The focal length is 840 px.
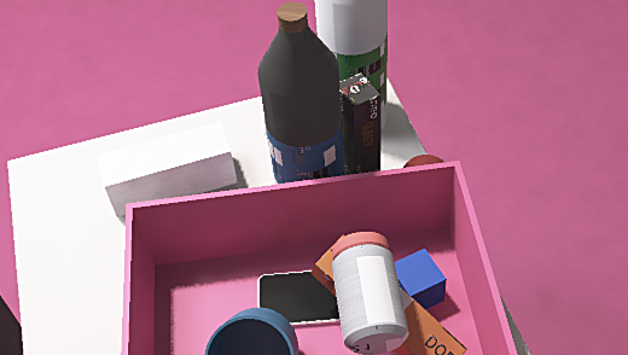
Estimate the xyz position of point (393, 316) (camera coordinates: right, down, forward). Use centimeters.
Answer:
(7.6, 13.4, 80.4)

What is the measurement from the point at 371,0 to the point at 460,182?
235 mm

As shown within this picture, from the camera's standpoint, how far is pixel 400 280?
36.93 inches

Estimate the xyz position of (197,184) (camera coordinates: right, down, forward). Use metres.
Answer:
(-0.151, 0.009, 1.087)

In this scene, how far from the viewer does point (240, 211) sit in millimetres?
968

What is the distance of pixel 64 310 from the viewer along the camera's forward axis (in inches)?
39.40

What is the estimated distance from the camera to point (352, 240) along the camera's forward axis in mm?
851

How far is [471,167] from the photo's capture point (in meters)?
1.898

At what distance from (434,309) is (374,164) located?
19.7 cm

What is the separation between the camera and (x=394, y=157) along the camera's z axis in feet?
3.674

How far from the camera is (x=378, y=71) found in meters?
1.064

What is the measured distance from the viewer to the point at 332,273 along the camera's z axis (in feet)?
2.936

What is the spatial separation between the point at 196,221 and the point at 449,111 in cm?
115.8
